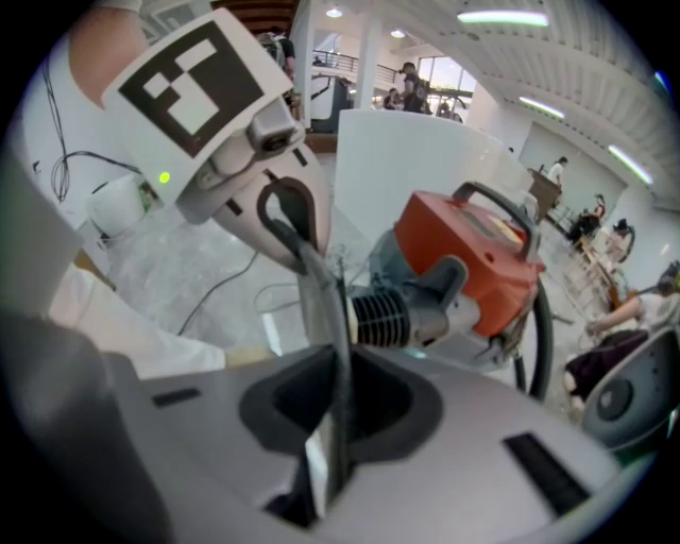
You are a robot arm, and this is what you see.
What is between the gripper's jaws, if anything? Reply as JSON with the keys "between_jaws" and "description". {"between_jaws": true, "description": "a long, thin, grey strip-like object"}
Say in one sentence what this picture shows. A fisheye view from a gripper shows its grey jaws in front of an orange-red machine with a black ribbed hose, in a bright indoor space with people in the background.
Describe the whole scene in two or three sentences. The photo looks across a large white room with a ribbed ceiling and bright strip lights. Grey gripper parts, one with a black-and-white square marker, fill the foreground beside an orange-red machine. A curved white partition stands behind it, and several people are standing or sitting further back.
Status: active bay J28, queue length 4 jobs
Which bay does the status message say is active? The active bay is J28.
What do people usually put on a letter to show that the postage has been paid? A postage stamp
Along the viewing direction, how far away is the vacuum cleaner seen at (479, 250) in centimeters? Return JSON. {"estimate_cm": 11.6}
what depth is the spot at pixel (234, 278) at
Measure in centimeters. Return JSON. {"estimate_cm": 58.8}
Please tell me the depth of the spot at pixel (315, 138) as seen from the camera. Measure in centimeters. Return JSON. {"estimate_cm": 211.7}
